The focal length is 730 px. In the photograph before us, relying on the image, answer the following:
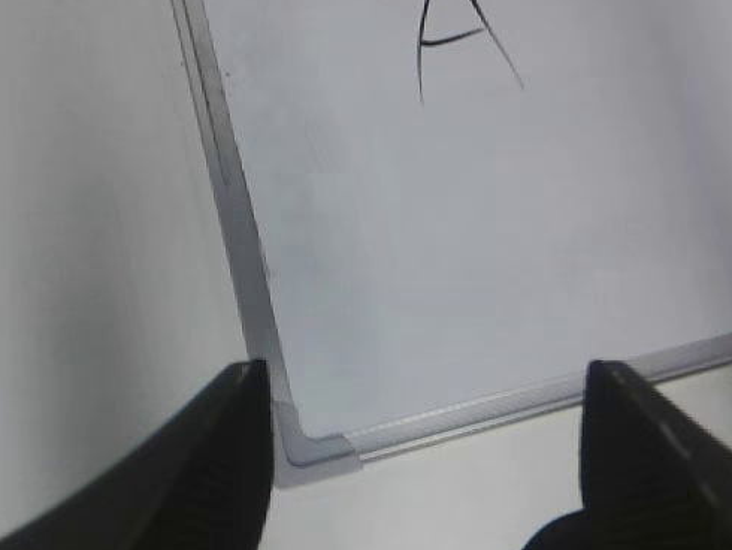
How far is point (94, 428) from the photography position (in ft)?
1.336

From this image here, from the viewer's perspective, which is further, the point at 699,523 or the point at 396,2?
the point at 396,2

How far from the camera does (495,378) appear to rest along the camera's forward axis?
0.418 meters

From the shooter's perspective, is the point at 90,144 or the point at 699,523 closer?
the point at 699,523

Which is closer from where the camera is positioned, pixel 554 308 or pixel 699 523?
pixel 699 523

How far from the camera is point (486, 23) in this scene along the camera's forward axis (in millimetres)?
447

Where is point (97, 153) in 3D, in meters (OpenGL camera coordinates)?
(-0.153, 0.070, -0.427)

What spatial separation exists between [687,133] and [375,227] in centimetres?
20.5

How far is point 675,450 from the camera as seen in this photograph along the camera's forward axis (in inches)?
3.49

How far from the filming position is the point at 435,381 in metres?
0.416

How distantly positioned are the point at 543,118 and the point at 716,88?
11.5 centimetres

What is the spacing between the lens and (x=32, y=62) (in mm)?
432

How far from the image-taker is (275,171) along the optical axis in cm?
42.7

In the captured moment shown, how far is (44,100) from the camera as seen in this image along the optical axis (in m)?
0.429

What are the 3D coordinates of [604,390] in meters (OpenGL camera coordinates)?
(0.034, -0.017, -0.106)

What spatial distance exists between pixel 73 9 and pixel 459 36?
0.231 metres

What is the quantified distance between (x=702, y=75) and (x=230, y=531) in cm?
44.8

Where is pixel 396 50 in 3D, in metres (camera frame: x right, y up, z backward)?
(0.019, 0.138, -0.441)

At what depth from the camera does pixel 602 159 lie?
440mm

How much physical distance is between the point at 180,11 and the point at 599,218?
28.0 centimetres

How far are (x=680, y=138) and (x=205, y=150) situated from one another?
28.9cm
